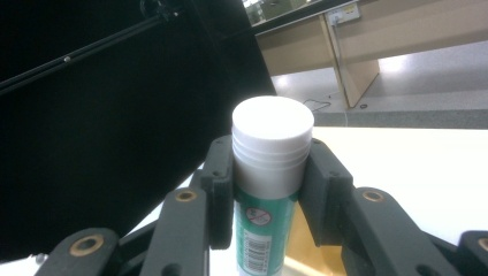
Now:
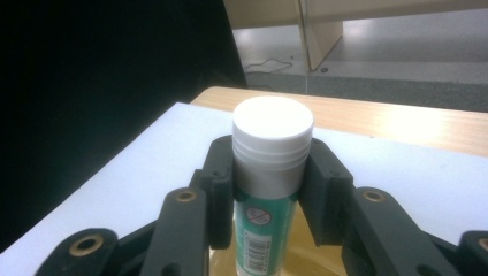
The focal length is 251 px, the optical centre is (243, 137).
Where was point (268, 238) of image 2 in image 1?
moved
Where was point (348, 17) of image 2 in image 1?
[382, 55]
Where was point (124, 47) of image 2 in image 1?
[179, 98]
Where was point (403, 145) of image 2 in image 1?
[436, 161]
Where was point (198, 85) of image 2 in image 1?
hidden
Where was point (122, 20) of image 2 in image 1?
[178, 76]
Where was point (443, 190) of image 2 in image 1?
[478, 197]
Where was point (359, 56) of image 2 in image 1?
[399, 91]
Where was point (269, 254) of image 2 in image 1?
moved
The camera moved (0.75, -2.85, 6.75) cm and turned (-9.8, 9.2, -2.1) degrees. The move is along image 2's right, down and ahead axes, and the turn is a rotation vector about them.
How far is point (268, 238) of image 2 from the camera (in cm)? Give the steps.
In image 1: it moved, so can't triangulate
Estimated depth ≈ 9.6 cm
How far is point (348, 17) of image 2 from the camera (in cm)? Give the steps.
In image 1: (382, 55)
Lens distortion: small
With the camera's turn undone = (382, 55) rotated by (9.8, -9.2, 2.1) degrees = (344, 17)
Shift in x = 344 - 348 = -4 px, too small to triangulate
Estimated depth ≈ 141.1 cm
